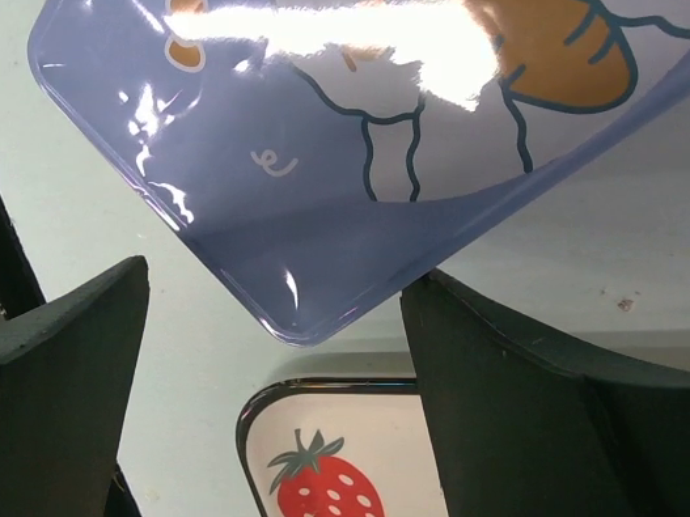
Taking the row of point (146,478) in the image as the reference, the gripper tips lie above it.
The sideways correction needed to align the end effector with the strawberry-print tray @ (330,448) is 0.024 meters right.
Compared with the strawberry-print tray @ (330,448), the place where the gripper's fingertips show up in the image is higher.
